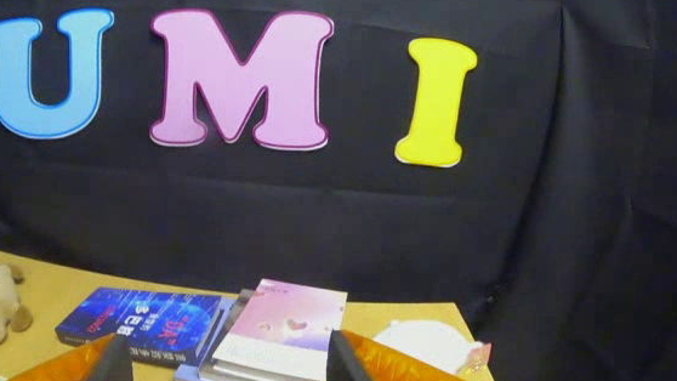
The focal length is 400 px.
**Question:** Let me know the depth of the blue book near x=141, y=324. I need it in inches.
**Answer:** 21.7 inches

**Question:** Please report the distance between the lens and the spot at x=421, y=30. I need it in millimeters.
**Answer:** 776 millimeters

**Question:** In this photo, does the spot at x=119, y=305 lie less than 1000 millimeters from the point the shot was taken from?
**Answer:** yes

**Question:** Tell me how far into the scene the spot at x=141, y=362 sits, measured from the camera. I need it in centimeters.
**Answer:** 53.2 centimeters

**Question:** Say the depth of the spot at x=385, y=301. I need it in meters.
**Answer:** 0.971 meters

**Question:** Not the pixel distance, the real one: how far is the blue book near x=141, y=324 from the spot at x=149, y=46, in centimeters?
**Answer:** 61.2 centimeters

